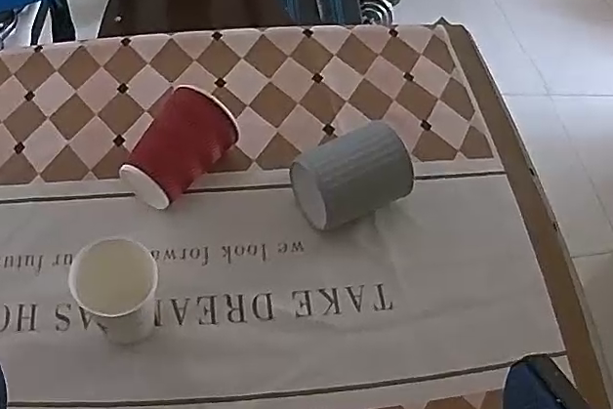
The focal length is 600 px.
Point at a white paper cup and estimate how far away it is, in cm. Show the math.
Position in the image: (113, 278)
Edges: (69, 290), (155, 290)
Span in the image = 155 - 69 = 86 px
Physical span ~ 7.2 cm
Depth = focal length * physical span / span in the image = 600 * 7.2 / 86 = 50.2 cm
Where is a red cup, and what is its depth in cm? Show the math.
Position in the image: (189, 133)
Edges: (131, 189), (218, 102)
Span in the image = sqrt((218 - 131)**2 + (189 - 102)**2) = 123 px
Physical span ~ 12.5 cm
Depth = focal length * physical span / span in the image = 600 * 12.5 / 123 = 61.0 cm
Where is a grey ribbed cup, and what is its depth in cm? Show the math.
Position in the image: (357, 172)
Edges: (335, 138), (369, 213)
Span in the image = sqrt((369 - 335)**2 + (213 - 138)**2) = 82 px
Physical span ~ 8.1 cm
Depth = focal length * physical span / span in the image = 600 * 8.1 / 82 = 59.3 cm
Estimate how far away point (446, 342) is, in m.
0.545
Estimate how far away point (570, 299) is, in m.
0.571
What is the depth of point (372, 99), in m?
0.729
